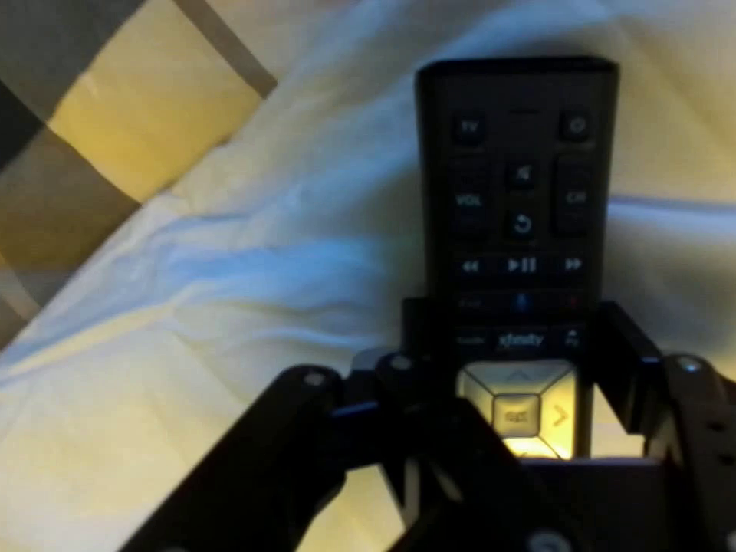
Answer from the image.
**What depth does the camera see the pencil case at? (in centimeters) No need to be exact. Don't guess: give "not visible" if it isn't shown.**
not visible

**In this image, which is closer: the spot at (330,149) or the spot at (645,328)?**
The spot at (645,328)

